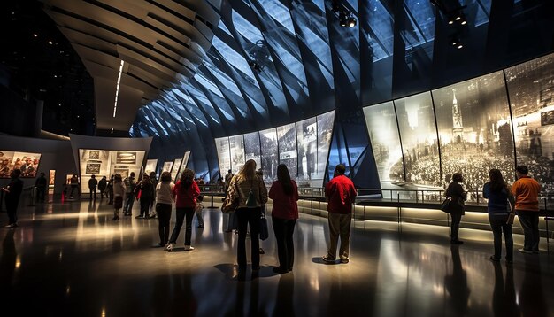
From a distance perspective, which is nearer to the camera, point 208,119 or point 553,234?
point 553,234

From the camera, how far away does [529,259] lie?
5539mm

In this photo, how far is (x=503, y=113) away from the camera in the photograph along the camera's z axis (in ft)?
32.6

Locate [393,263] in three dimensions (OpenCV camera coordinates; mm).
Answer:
(1857, 1673, 5152)

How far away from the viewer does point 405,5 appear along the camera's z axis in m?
11.3

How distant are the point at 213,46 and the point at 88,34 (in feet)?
22.5

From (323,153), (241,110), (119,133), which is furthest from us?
(119,133)

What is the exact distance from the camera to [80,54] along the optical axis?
15703mm

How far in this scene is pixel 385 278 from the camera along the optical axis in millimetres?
4320

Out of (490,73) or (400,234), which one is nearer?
(400,234)

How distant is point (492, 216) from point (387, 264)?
82.1 inches

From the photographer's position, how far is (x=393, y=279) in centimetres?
428

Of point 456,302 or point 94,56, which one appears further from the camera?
point 94,56

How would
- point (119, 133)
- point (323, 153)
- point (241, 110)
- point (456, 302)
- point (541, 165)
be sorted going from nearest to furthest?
point (456, 302)
point (541, 165)
point (323, 153)
point (241, 110)
point (119, 133)

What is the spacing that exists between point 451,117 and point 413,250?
23.3ft

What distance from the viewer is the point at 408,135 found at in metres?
13.0

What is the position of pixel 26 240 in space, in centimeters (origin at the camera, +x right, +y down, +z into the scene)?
(-521, 170, 670)

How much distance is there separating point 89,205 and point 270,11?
1290 centimetres

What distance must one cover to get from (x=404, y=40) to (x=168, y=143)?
114ft

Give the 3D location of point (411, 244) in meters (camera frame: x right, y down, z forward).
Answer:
(2.81, 1.81, 6.78)

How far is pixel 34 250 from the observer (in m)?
5.79

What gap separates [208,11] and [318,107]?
24.3ft

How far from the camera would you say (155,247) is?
248 inches
